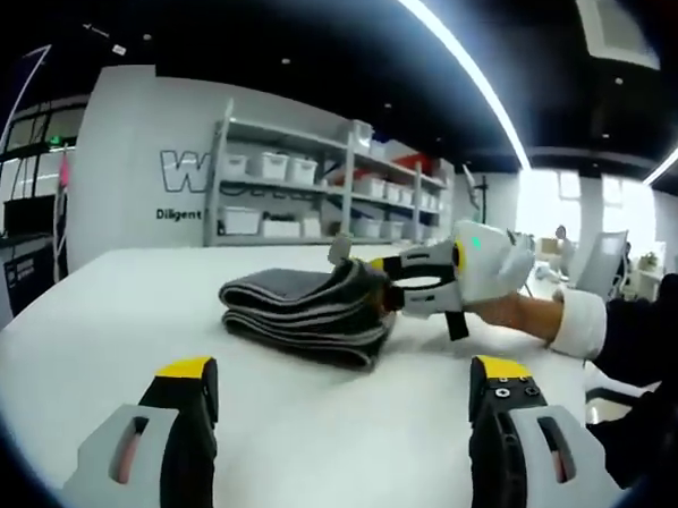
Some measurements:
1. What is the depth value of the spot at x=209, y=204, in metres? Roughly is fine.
I'd say 2.35 metres.
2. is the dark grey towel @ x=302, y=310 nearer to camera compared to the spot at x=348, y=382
No
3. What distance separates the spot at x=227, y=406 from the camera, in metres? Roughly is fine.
It's about 0.14 metres away.
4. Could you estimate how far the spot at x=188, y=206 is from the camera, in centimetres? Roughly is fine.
Roughly 226 centimetres.
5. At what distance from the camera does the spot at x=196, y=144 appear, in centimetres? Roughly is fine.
Approximately 218 centimetres.
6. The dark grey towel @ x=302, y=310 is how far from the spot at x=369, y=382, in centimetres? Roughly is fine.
10 centimetres
